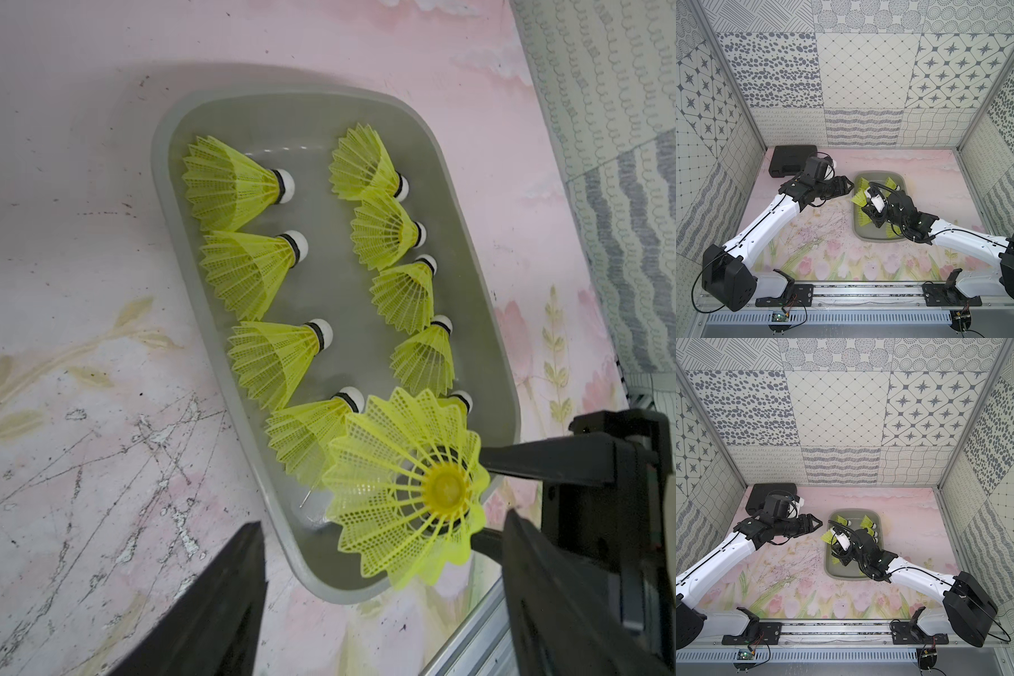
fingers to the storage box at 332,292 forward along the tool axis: 26.3 cm.
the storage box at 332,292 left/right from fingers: 4.8 cm left.
